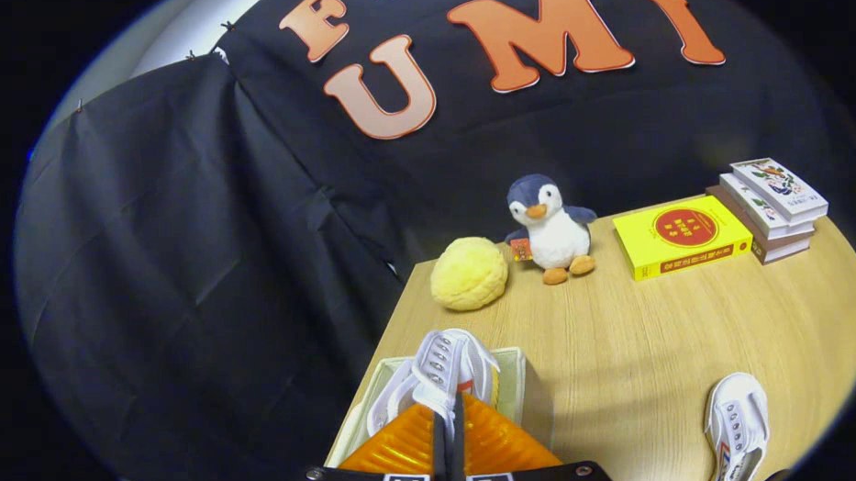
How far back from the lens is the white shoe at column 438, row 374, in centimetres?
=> 14.8 centimetres
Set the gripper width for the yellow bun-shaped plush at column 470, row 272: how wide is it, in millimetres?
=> 142 millimetres
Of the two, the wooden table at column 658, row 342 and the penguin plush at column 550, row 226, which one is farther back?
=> the penguin plush
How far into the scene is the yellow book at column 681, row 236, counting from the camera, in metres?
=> 0.417 metres
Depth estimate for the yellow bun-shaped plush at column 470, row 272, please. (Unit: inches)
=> 21.4 inches
